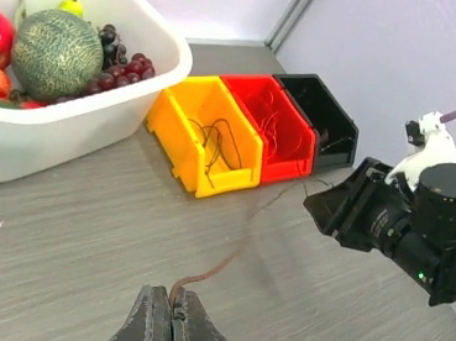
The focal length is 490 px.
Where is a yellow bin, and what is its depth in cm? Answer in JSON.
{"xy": [223, 145], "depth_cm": 76.2}
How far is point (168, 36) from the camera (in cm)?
64.9
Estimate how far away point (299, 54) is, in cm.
103.1
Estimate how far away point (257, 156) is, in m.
0.712
